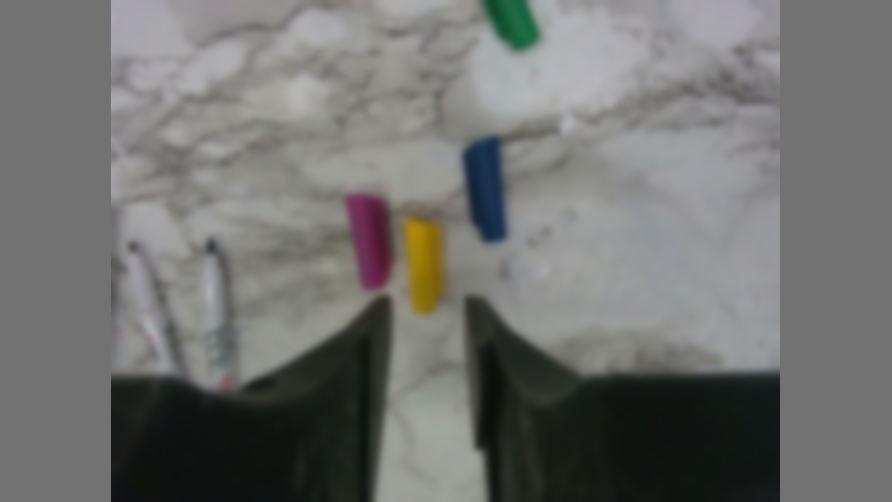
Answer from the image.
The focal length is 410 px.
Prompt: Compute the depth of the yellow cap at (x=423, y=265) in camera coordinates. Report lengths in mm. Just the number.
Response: 175

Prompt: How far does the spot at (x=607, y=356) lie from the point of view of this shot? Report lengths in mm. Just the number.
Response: 191

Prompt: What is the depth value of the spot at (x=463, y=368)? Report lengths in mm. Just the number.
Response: 197

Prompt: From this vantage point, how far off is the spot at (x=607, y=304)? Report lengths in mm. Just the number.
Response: 184

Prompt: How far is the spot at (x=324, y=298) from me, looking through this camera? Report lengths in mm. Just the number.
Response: 191

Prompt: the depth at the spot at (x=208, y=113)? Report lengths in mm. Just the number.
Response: 171

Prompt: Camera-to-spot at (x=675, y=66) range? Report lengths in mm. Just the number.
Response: 156

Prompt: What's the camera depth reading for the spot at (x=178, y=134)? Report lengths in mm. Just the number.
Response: 174

